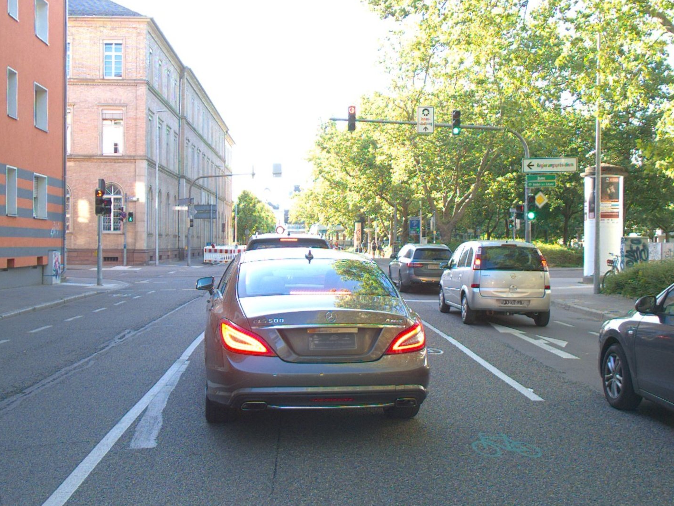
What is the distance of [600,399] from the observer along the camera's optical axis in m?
7.81

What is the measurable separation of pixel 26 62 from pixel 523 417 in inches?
818

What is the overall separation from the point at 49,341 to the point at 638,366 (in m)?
8.74

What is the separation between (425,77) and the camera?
49.8 m

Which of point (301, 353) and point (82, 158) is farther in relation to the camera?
point (82, 158)

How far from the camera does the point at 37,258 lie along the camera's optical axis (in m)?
24.2

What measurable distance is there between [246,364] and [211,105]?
66938 millimetres

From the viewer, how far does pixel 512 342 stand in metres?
12.4

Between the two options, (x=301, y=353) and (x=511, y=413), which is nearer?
(x=301, y=353)

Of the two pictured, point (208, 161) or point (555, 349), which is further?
point (208, 161)

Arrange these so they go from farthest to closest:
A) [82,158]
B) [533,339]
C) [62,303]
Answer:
1. [82,158]
2. [62,303]
3. [533,339]

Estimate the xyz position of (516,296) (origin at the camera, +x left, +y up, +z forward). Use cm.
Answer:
(-338, -78, 1452)

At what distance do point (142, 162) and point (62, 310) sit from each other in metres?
27.4

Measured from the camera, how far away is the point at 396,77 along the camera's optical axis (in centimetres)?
5014

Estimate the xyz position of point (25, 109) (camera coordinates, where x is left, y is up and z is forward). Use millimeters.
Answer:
(9491, 4165, 22974)

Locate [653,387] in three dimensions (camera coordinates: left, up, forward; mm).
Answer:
(-2807, -1136, 6891)

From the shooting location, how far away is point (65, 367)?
31.3 ft

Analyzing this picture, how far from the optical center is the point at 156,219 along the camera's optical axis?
156 ft

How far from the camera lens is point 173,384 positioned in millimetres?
8348

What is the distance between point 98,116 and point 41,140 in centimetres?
1999

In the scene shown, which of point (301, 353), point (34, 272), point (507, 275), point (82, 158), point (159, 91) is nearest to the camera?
point (301, 353)

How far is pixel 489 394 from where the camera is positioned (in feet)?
25.8

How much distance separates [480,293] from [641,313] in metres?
7.23
